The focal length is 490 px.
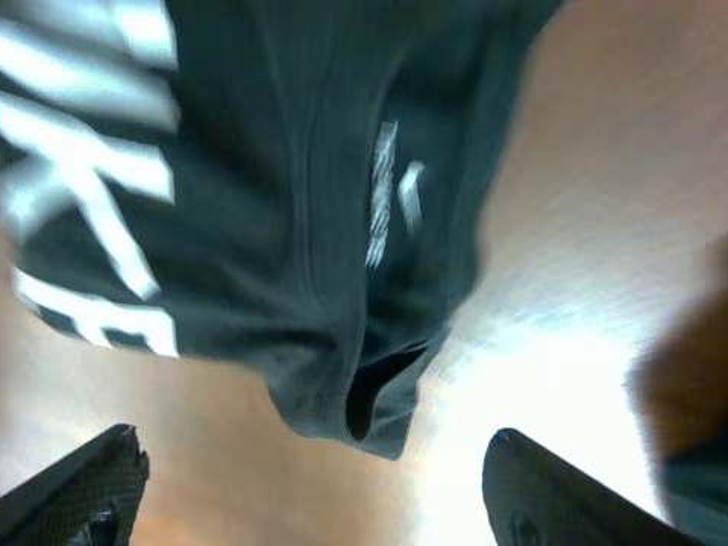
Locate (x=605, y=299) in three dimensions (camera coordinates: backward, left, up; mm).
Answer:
(-231, -107, -12)

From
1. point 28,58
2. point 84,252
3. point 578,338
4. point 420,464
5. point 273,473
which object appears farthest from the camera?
point 273,473

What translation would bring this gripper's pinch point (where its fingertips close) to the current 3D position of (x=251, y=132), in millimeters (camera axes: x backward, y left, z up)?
(-75, 30, 84)

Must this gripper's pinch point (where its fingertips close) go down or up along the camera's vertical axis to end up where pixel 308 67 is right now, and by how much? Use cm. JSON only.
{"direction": "up", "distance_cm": 10.4}

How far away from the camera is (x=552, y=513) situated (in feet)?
0.24

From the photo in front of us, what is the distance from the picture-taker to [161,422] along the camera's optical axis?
317mm

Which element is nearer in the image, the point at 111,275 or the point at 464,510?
the point at 111,275

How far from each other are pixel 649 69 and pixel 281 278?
15.5 cm

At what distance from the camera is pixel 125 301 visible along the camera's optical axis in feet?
0.64

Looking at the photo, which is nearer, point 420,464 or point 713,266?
point 713,266

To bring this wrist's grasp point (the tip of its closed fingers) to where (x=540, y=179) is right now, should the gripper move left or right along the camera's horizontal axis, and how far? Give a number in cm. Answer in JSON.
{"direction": "right", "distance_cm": 8.3}

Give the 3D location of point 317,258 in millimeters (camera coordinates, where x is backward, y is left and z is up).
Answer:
(-183, 18, 5)

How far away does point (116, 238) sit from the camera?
0.18m

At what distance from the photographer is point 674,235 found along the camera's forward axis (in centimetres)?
21.4

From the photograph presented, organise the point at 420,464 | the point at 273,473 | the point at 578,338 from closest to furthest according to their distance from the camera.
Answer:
the point at 578,338
the point at 420,464
the point at 273,473

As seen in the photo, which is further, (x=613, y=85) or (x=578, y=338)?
(x=578, y=338)

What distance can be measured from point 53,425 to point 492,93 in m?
0.36

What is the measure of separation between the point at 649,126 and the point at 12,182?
0.825 ft

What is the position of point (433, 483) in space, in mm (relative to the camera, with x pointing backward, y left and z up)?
(-298, -40, -125)

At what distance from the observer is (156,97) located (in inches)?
6.51

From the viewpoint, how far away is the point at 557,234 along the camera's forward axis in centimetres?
22.1

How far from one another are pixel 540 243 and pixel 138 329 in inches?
7.11

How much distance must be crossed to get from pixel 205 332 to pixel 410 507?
18.8 cm

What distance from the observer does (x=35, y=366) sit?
1.035 feet

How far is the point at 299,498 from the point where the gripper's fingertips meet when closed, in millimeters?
260

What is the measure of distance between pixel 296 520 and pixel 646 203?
0.28 metres

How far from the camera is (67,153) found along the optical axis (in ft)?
0.57
